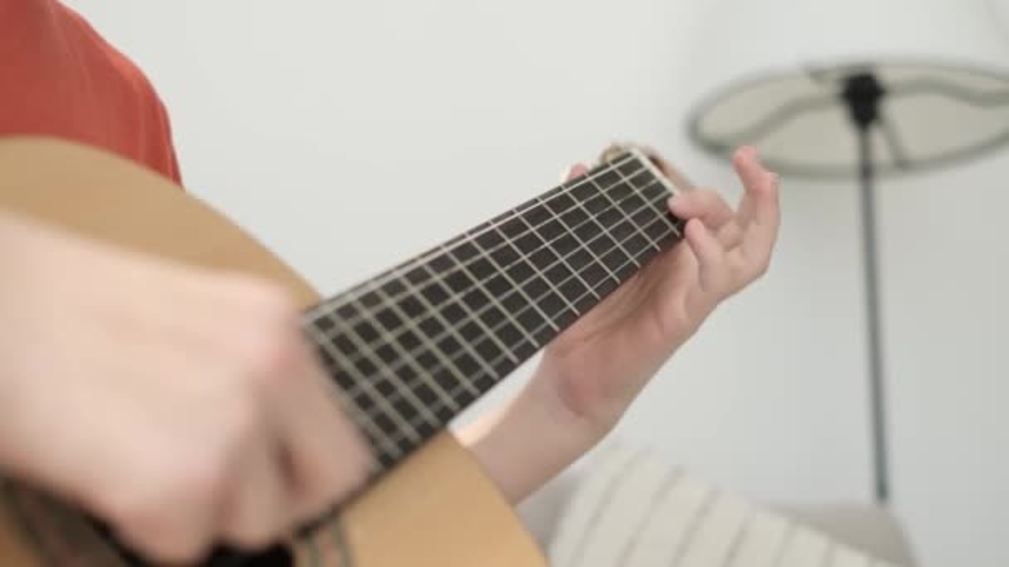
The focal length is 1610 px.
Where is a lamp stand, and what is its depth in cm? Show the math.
Pixel: (865, 120)
Edges: (862, 73), (882, 501)
Apparent size = √((882 − 862)² + (501 − 73)²) = 428 px
Real size ≈ 64.9 cm
Depth = focal length × real size ÷ apparent size = 1610 × 64.9 ÷ 428 = 244.1 cm
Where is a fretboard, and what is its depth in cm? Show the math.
Pixel: (485, 300)
Edges: (342, 397), (667, 181)
Apparent size = √((667 − 342)² + (397 − 181)²) = 390 px
Real size ≈ 31.1 cm
Depth = focal length × real size ÷ apparent size = 1610 × 31.1 ÷ 390 = 128.4 cm
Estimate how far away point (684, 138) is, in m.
2.581
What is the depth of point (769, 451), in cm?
263.8
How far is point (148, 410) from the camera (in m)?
0.914
